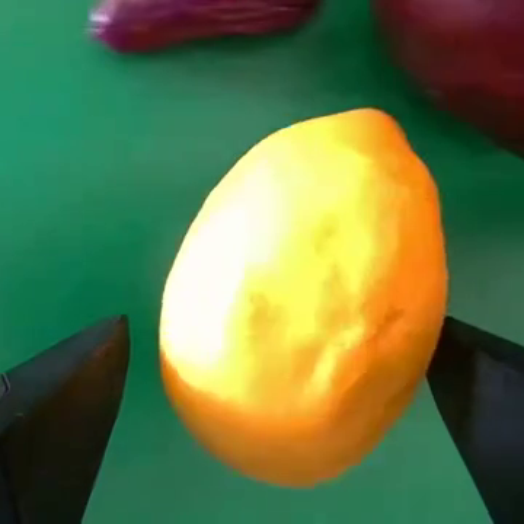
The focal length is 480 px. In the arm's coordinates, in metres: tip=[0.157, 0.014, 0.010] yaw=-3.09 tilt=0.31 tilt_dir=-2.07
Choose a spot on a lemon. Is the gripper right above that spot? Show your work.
Lemon: at (302, 299)
Going straight down, the gripper lands at: (289, 342)
Error right in the image ≈ -0.005 m (as if seen from straight overhead; perspective puts the point's pixel right of the landing spot)
Error up in the image ≈ 0.014 m
Image right, in the arm's axes = (cos(yaw), sin(yaw)) = (cos(-3.09), sin(-3.09)) = (-0.999, -0.052)
Image up, in the arm's axes = (-sin(yaw), cos(yaw)) = (0.052, -0.999)
Move = error right · image right + error up · image up = -0.005 · (-0.999, -0.052) + 0.014 · (0.052, -0.999) = (0.006, -0.014) m
New position = tip + move = (0.157, 0.014) + (0.006, -0.014) = (0.163, 0.000) m
Length of the move = √(0.006² + (-0.014)²) = 0.015 m
Lined up (within 0.02 m)? 0.015 < 0.02, so yes
